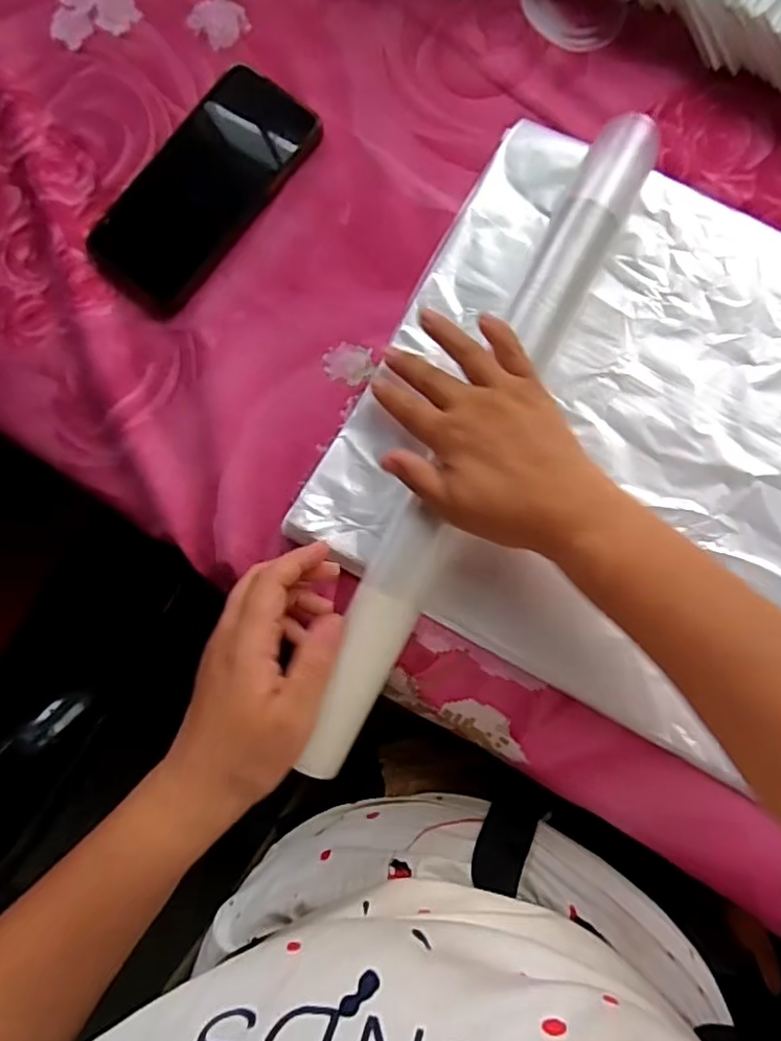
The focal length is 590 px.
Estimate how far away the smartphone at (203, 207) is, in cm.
38.5
